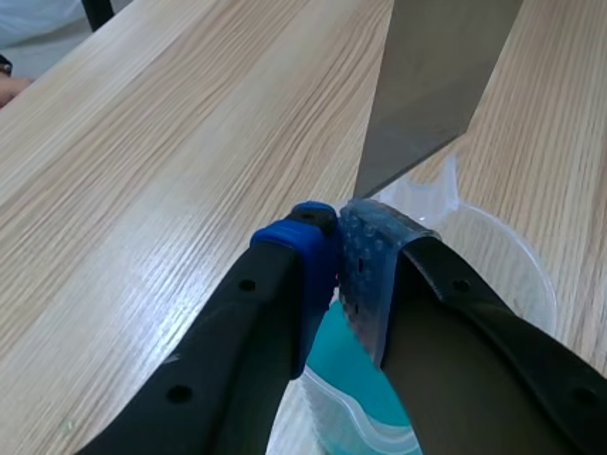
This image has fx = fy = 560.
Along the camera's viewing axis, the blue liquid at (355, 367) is twenty-five centimetres out.
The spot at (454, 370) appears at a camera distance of eight centimetres.
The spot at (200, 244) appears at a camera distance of thirty-one centimetres.
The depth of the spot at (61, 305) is twenty-nine centimetres.
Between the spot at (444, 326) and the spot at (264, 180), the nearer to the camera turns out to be the spot at (444, 326).
